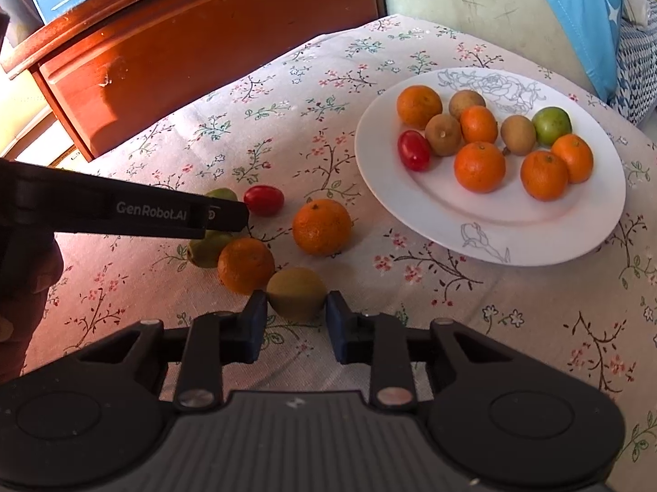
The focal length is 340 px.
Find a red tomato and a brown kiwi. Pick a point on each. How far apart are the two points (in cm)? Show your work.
Red tomato: at (265, 200), depth: about 21.8 cm
Brown kiwi: at (444, 136), depth: about 19.9 cm
Difference in the image plane: about 12.3 cm
Depth difference = 21.8 - 19.9 = 1.9 cm
Distance = sqrt(difference in the image plane^2 + depth difference^2) = sqrt(12.3^2 + 1.9^2) = 12.4 cm
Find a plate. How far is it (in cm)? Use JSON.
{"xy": [504, 226], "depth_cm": 16.2}
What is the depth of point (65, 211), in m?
0.088
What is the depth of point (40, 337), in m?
0.193
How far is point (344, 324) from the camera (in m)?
0.099
